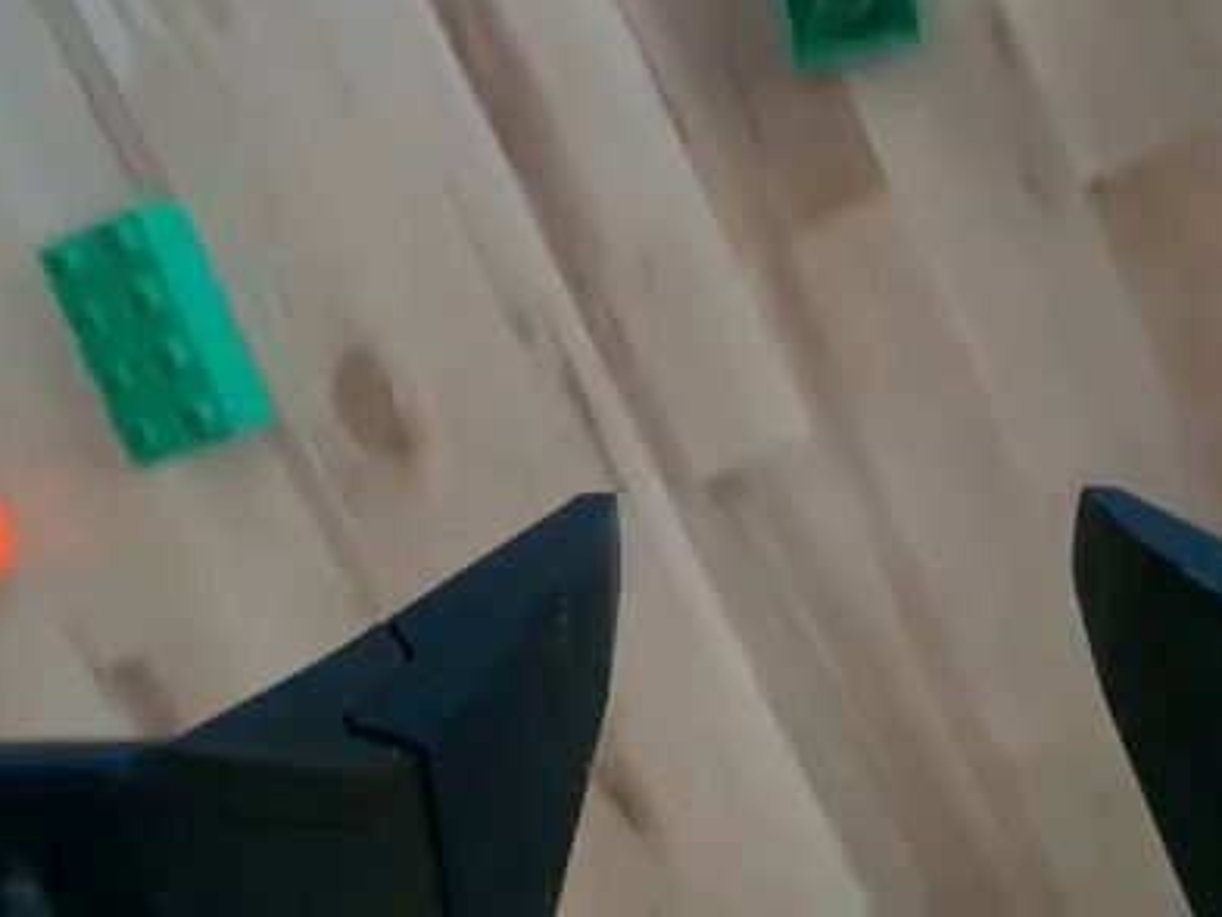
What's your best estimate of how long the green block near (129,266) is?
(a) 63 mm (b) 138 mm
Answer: (a) 63 mm
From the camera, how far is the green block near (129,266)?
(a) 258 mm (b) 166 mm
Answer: (a) 258 mm
